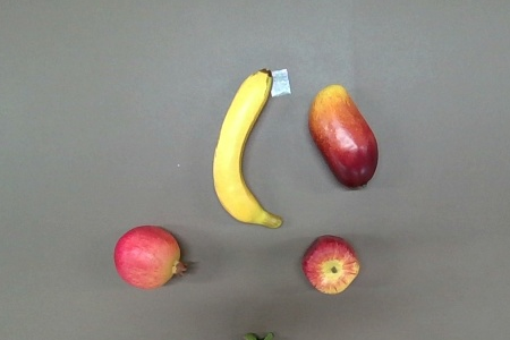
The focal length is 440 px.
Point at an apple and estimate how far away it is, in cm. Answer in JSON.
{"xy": [330, 263], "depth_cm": 51.5}
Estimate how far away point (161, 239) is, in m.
0.528
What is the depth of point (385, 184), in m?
0.557
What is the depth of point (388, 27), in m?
0.520
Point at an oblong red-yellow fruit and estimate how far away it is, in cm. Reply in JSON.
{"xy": [342, 135], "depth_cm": 49.2}
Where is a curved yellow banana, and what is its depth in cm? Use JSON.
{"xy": [234, 194], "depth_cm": 53.0}
